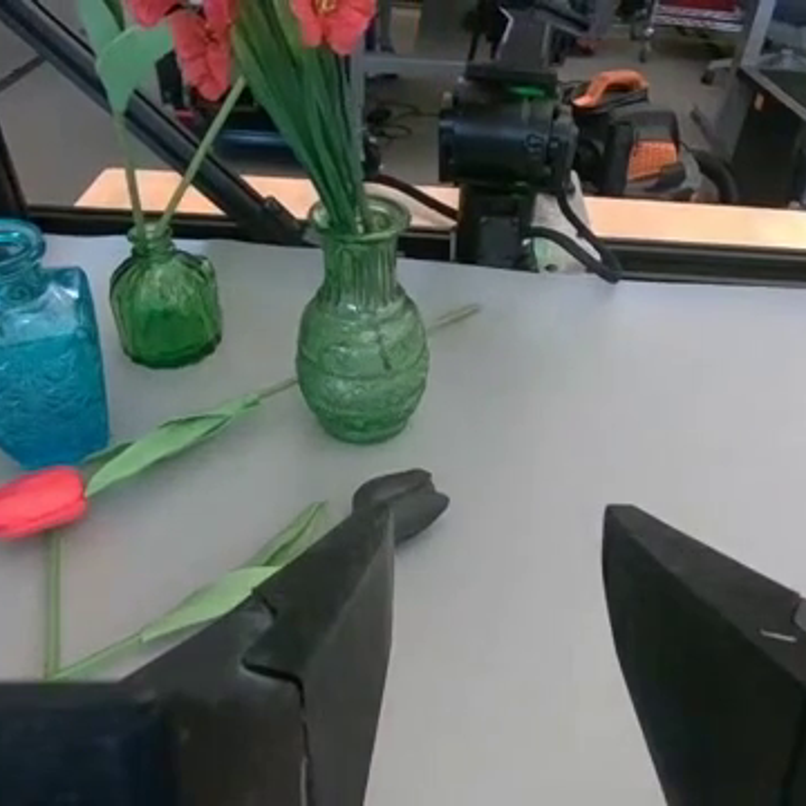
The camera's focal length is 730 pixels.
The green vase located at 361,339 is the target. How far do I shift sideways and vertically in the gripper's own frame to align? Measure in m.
Left: 0.050 meters, down: 0.045 meters.
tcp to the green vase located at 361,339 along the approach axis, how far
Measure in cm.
27.6 centimeters.
